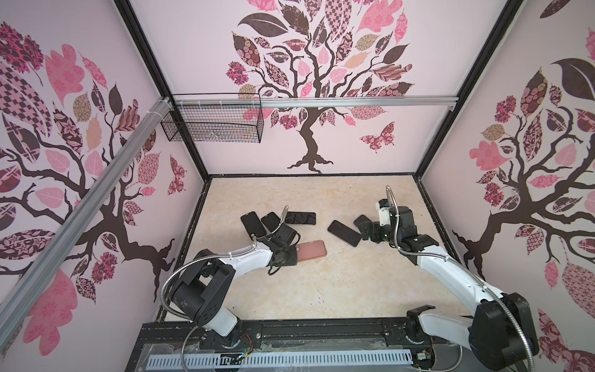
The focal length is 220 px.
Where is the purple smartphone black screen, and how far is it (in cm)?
(346, 233), 100.6 cm
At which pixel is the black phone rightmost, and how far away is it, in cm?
(361, 219), 105.3 cm
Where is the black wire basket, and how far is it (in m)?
(198, 117), 0.968 m
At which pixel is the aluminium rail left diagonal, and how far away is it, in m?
(127, 159), 0.674 m
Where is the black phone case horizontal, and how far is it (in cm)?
(311, 218), 106.0 cm
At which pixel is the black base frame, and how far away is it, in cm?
(389, 334), 74.8 cm
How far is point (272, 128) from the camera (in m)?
1.070
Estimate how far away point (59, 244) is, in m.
0.492
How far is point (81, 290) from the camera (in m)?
0.571
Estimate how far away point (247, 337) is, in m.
0.723
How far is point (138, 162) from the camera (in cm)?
77.1
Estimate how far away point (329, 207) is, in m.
1.100
